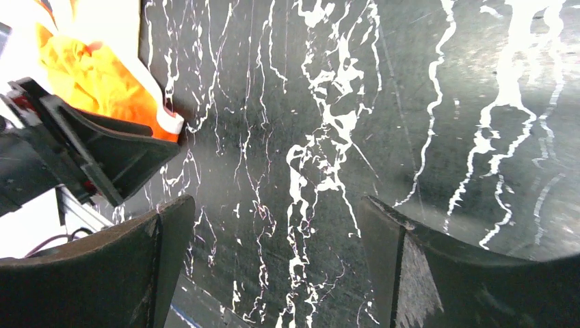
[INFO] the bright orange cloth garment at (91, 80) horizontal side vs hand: left
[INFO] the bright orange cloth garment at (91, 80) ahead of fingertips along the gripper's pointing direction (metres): 0.25
